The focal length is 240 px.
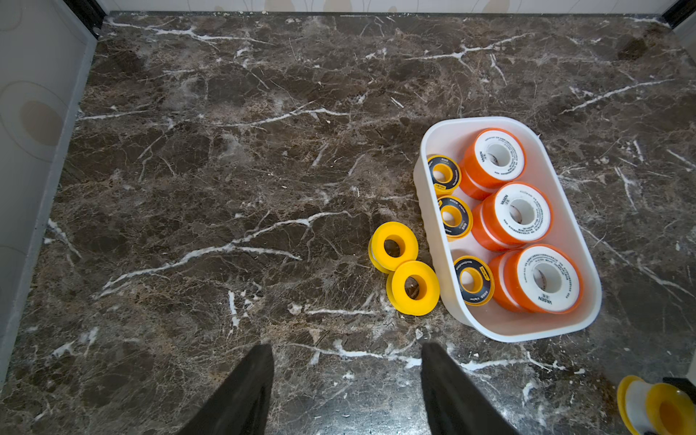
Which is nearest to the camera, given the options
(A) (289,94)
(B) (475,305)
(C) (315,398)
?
(C) (315,398)

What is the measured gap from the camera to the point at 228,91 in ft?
1.252

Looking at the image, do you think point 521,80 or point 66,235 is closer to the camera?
point 66,235

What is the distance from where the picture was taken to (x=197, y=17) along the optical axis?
16.74 inches

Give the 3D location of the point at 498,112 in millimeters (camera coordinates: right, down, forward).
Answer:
(258, -164, 410)

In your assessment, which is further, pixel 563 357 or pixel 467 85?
pixel 467 85

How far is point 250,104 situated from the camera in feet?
1.237

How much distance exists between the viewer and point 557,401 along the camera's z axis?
28.2 cm

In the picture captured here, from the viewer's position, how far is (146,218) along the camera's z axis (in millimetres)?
311

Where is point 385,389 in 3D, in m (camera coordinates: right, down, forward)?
(0.045, 0.180, 0.273)

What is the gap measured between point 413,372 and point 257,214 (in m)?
0.261

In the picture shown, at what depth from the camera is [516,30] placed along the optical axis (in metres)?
0.479

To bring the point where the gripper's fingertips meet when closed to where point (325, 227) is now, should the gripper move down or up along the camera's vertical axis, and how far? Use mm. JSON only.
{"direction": "up", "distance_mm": 37}

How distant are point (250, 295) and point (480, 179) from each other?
32.0 cm

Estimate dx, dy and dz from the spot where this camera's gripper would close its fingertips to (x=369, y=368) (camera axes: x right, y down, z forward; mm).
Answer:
(28, 111, 183)

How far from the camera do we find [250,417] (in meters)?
0.078

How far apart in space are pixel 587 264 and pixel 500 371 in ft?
0.489

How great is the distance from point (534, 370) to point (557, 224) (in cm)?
16.6

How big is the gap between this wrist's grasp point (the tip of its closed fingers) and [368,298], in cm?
21.2

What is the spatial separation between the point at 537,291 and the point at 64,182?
59.3 cm

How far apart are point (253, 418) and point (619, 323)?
1.494 feet

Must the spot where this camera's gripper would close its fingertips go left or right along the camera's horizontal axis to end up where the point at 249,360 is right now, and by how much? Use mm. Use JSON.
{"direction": "left", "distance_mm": 33}

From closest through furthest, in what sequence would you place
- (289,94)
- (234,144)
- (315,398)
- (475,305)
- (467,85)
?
1. (315,398)
2. (475,305)
3. (234,144)
4. (289,94)
5. (467,85)

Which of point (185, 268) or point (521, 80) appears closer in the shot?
point (185, 268)

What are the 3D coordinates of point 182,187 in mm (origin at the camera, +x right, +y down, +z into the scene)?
(-218, -36, 327)

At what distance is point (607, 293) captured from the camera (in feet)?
1.070

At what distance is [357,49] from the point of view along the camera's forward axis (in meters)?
0.431
